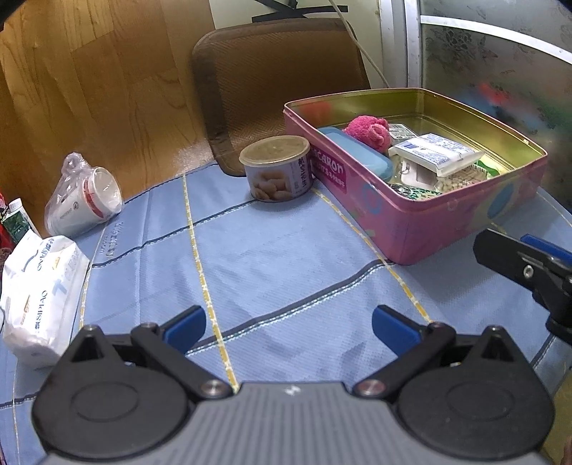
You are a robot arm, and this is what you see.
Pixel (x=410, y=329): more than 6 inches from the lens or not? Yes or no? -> no
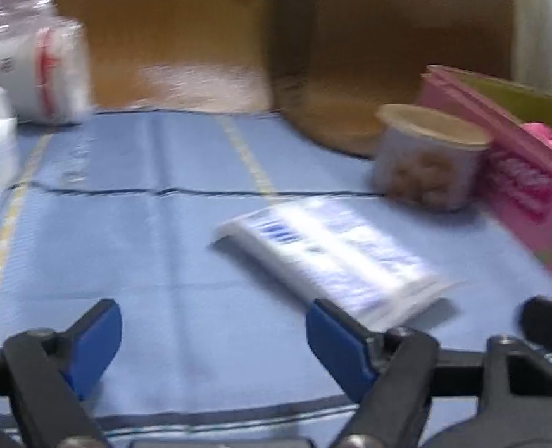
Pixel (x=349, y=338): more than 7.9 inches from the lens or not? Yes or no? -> no
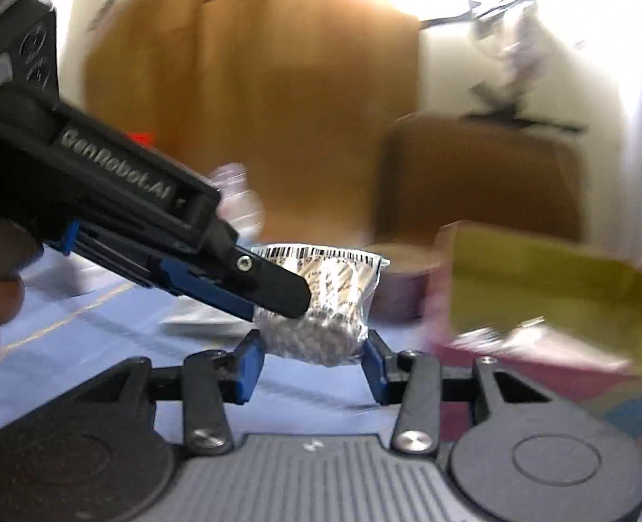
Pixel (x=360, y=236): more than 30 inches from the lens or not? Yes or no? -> no
